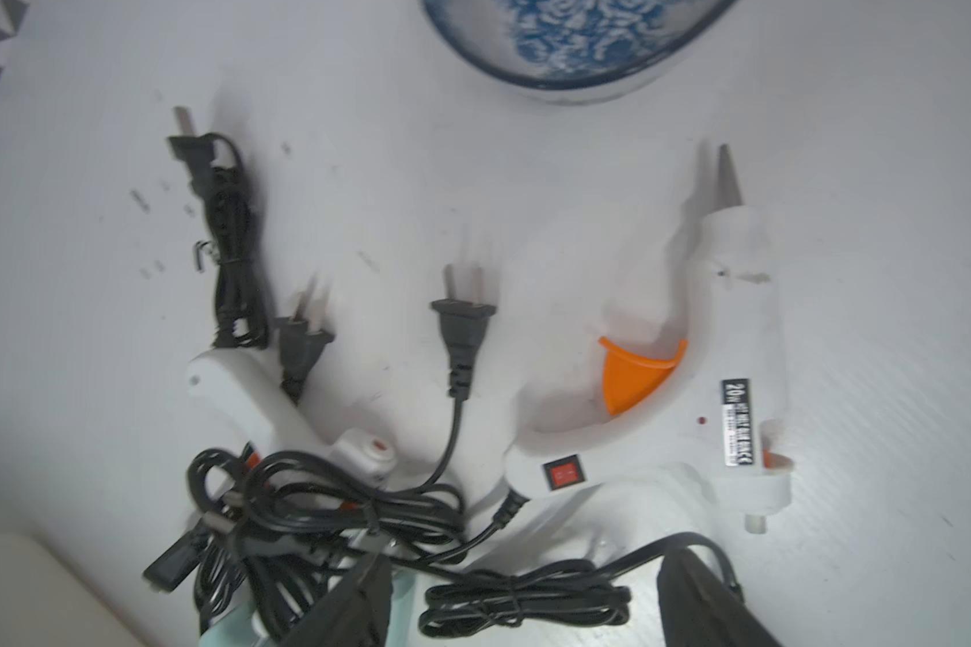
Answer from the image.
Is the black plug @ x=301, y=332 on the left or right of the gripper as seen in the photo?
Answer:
left
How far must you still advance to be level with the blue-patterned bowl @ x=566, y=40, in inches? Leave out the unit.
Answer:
5.4
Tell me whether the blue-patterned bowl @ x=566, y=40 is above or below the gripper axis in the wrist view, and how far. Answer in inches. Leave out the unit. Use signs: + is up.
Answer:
4.7
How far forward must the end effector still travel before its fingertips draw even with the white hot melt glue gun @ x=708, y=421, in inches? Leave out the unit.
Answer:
2.0
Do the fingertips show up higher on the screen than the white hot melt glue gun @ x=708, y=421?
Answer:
no
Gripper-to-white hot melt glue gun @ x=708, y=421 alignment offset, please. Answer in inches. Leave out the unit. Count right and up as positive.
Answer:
[3.0, 0.0]
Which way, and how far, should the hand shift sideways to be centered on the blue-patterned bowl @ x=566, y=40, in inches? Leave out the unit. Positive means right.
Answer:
1.2
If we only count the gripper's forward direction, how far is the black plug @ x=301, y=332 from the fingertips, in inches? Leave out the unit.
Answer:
4.4
